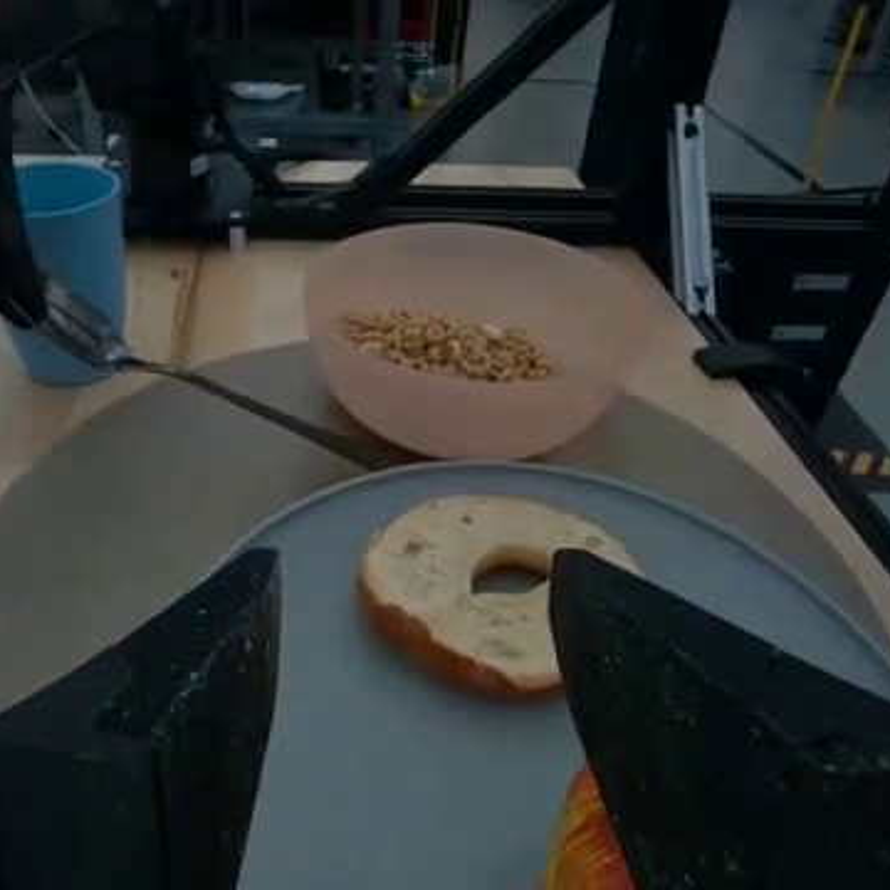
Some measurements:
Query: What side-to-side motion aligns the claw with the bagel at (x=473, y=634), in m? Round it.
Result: 0.03 metres right
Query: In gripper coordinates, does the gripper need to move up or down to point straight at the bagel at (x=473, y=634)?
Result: down
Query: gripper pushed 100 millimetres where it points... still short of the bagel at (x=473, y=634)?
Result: yes
